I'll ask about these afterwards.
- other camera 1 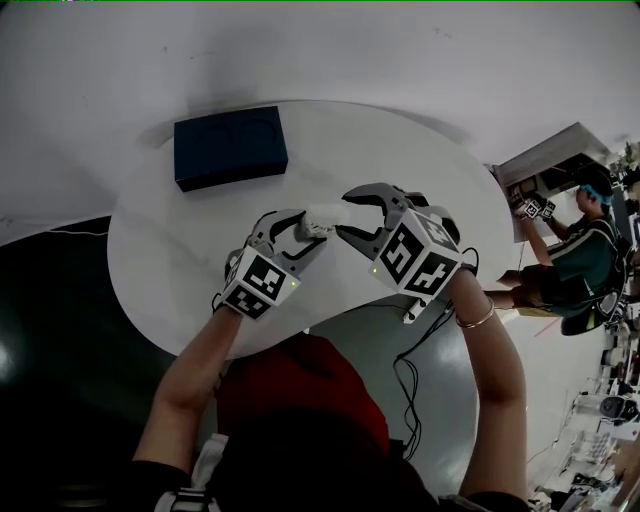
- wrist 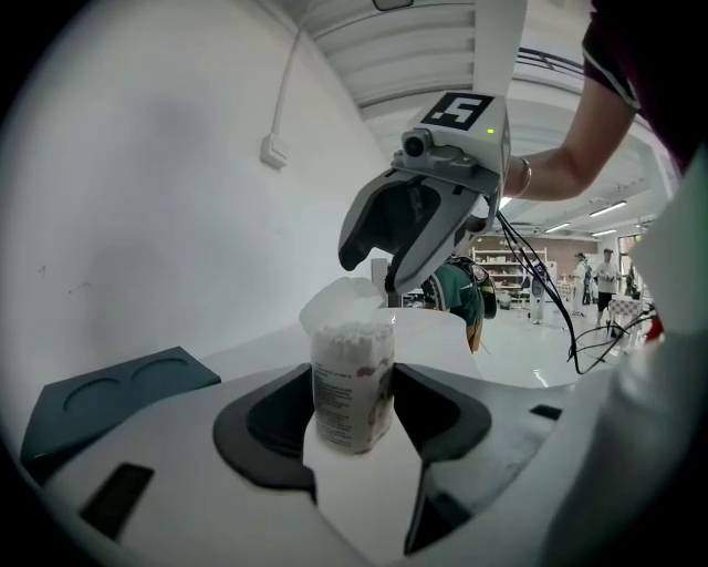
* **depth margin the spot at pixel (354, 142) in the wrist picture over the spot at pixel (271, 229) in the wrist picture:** 58.4 cm
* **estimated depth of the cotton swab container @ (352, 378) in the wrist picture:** 7.3 cm
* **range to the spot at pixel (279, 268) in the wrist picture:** 50.7 cm
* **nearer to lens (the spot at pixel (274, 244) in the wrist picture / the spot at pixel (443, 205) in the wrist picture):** The spot at pixel (443, 205) in the wrist picture
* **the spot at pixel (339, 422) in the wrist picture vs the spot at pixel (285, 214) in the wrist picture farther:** The spot at pixel (285, 214) in the wrist picture
